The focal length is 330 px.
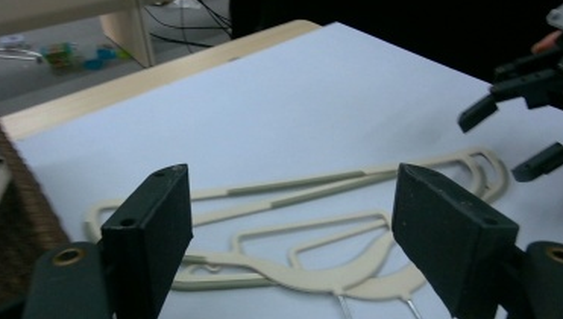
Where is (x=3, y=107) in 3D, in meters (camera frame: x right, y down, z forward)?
(-1.256, -0.237, 1.414)

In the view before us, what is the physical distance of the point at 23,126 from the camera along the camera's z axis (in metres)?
0.41

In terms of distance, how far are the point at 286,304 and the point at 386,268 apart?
95mm

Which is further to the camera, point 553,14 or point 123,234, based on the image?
point 553,14

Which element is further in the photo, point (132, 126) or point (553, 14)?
point (132, 126)

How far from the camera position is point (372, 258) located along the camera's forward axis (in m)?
0.29

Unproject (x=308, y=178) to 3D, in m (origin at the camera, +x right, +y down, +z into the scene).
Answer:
(0.028, 0.020, 0.351)

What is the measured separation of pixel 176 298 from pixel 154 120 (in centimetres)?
23.9

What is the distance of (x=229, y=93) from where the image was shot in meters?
0.47

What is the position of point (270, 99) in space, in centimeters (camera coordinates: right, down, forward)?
(-1.6, -8.4, 46.4)

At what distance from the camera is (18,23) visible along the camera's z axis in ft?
4.15

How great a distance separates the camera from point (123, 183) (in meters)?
0.33

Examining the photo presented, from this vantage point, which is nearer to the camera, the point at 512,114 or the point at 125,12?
the point at 512,114

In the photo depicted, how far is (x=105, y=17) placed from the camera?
182.2cm

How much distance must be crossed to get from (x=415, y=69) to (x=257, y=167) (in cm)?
34.9

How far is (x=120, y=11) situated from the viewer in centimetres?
148.3

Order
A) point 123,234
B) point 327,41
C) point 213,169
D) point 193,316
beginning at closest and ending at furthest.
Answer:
point 123,234, point 193,316, point 213,169, point 327,41

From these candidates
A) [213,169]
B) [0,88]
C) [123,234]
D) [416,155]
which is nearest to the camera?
[123,234]

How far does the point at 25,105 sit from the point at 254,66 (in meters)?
1.44

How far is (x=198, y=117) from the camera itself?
0.42 metres

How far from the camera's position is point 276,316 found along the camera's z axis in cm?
24.9

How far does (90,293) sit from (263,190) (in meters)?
0.29

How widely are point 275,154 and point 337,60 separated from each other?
25.9 cm
